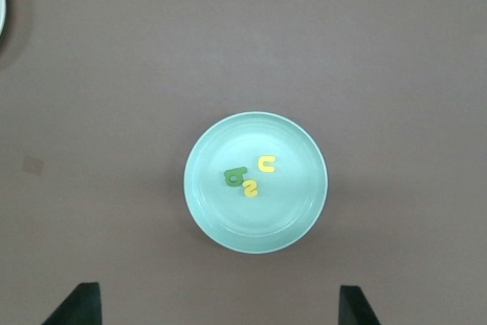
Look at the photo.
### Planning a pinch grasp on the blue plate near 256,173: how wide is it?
Width-wise, the blue plate near 256,173 comes in at 20 cm.

